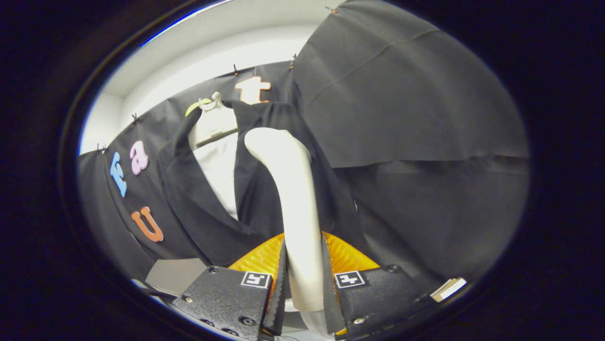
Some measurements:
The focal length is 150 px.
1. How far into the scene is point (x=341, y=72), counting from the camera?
0.468 m.
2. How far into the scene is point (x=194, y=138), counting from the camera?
0.291 m.
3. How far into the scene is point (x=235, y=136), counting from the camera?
0.308 m.
